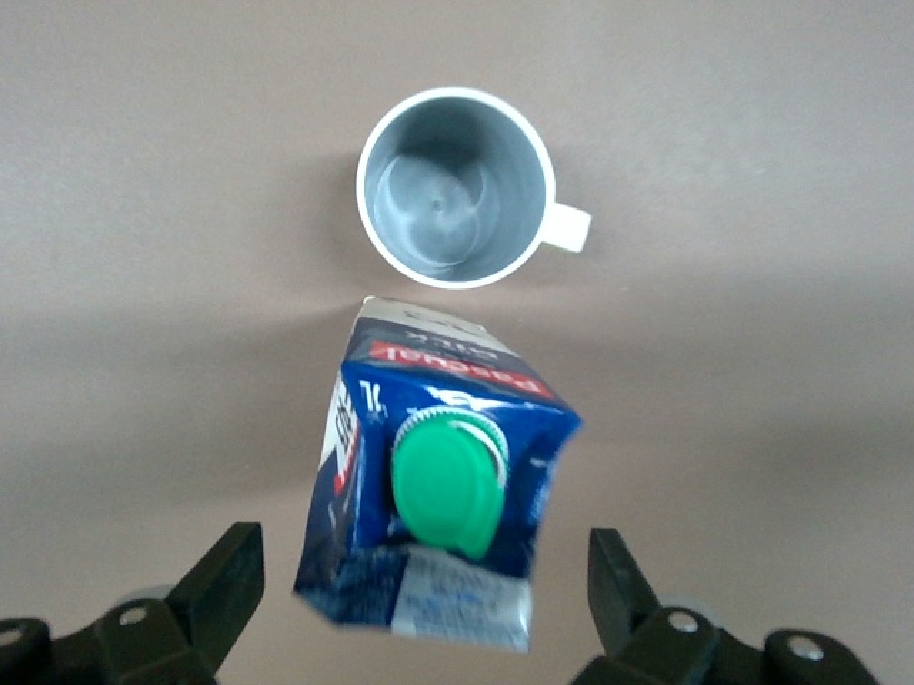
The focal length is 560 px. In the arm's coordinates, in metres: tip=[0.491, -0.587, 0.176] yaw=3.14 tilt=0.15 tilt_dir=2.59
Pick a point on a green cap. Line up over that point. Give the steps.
Green cap: at (449, 464)
Spot straight below the gripper: (426, 557)
Gap right in the picture: about 0.005 m
Gap up in the picture: about 0.038 m
Picture right, in the arm's axes = (cos(yaw), sin(yaw)) = (cos(3.14), sin(3.14)) = (-1.000, 0.002)
Picture up, in the arm's axes = (-sin(yaw), cos(yaw)) = (-0.002, -1.000)
Move = gap right * picture right + gap up * picture up = 0.005 * (-1.000, 0.002) + 0.038 * (-0.002, -1.000) = (-0.005, -0.038) m
Target = tip + move = (0.491, -0.587) + (-0.005, -0.038) = (0.486, -0.625) m
Distance to move = sqrt((-0.005)^2 + (-0.038)^2) = 0.038 m
Lined up to begin with (within 0.02 m)? 0.038 >= 0.02, so no
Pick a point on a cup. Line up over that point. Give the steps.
Cup: at (454, 179)
Spot straight below the gripper: (426, 557)
Gap right in the picture: about 0.031 m
Gap up in the picture: about 0.132 m
Picture right, in the arm's axes = (cos(yaw), sin(yaw)) = (cos(3.14), sin(3.14)) = (-1.000, 0.002)
Picture up, in the arm's axes = (-sin(yaw), cos(yaw)) = (-0.002, -1.000)
Move = gap right * picture right + gap up * picture up = 0.031 * (-1.000, 0.002) + 0.132 * (-0.002, -1.000) = (-0.031, -0.132) m
Target = tip + move = (0.491, -0.587) + (-0.031, -0.132) = (0.460, -0.719) m
Distance to move = sqrt((-0.031)^2 + (-0.132)^2) = 0.136 m
Lined up to begin with (within 0.02 m)? 0.136 >= 0.02, so no
